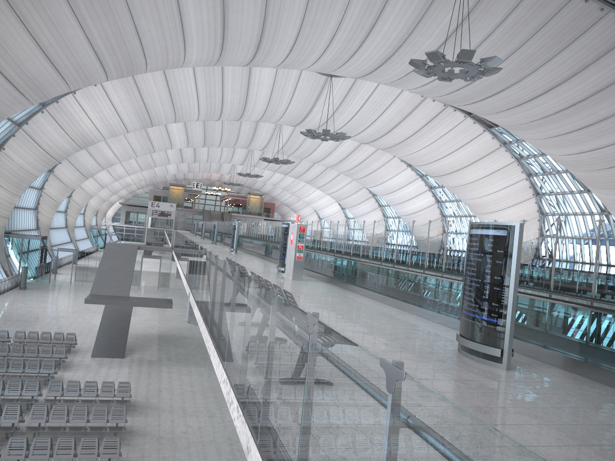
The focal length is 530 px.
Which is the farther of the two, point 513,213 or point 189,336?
point 513,213

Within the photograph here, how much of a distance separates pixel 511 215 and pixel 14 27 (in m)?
45.3

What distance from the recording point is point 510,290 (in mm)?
6783

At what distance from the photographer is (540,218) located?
51.8m

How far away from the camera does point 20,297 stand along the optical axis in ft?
126

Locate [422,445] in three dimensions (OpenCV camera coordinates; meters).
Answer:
(0.33, 0.61, 1.51)

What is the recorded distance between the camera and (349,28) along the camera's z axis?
90.9 ft

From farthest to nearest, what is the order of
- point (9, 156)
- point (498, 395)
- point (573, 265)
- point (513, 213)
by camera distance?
point (513, 213) > point (9, 156) > point (573, 265) > point (498, 395)

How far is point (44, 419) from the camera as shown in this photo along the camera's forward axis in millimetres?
15079

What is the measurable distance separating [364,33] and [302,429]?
2813cm

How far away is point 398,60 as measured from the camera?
30701 millimetres

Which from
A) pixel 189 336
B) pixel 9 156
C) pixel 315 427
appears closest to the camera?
pixel 315 427

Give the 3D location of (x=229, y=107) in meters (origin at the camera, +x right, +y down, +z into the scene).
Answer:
(-6.69, -10.53, 45.44)

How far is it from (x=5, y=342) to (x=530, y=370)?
24306 millimetres

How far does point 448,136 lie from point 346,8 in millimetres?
24502

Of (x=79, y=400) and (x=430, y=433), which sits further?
(x=79, y=400)

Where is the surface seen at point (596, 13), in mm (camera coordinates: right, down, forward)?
(14353, -10776, 26436)

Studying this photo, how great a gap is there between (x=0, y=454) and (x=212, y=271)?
9710 millimetres

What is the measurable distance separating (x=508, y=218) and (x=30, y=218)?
163ft

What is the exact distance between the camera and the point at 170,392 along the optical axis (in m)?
20.2

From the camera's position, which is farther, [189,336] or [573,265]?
[189,336]

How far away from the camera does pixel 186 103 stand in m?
43.8

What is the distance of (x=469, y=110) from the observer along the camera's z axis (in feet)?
124
